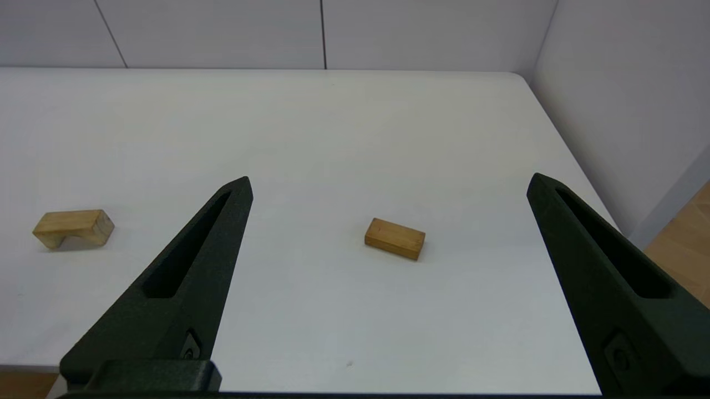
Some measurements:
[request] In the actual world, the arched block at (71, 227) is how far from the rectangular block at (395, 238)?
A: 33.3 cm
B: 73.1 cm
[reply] A
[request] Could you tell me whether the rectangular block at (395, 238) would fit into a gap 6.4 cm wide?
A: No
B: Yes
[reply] B
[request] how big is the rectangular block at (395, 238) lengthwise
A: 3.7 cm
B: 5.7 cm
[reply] B
